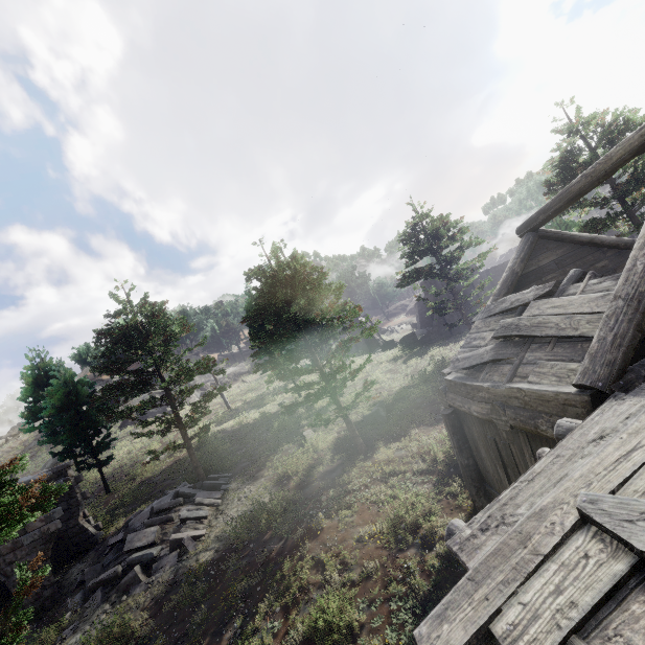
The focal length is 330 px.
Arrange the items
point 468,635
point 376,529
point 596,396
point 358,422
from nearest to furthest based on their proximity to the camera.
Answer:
point 468,635 < point 596,396 < point 376,529 < point 358,422

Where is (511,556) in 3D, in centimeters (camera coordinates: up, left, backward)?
(-208, -168, -297)

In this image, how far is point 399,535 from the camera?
8.85 metres

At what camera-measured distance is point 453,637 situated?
271 cm

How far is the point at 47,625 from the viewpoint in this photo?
39.8 feet

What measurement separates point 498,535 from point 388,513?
7.37 meters

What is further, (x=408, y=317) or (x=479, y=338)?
(x=408, y=317)

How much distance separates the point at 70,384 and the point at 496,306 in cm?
2509

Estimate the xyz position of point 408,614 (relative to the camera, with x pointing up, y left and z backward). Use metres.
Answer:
(-5.87, -1.73, -6.77)

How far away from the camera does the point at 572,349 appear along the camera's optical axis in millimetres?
5223

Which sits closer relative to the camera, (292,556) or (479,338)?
(479,338)

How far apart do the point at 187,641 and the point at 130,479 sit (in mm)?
17760

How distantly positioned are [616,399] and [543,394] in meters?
1.25

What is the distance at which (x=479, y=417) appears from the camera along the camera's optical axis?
7226 millimetres

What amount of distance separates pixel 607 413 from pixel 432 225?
21459mm

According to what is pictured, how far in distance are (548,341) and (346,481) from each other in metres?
9.02

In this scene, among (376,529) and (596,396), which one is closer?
(596,396)

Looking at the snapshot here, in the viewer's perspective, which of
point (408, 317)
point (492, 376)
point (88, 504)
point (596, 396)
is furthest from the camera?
point (408, 317)

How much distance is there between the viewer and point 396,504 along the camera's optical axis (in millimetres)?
9498

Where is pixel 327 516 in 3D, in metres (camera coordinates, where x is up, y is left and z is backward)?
(-6.17, -0.17, -10.66)

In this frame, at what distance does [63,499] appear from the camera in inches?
642

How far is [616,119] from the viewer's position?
14372mm

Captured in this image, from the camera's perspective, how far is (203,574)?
10.7 meters
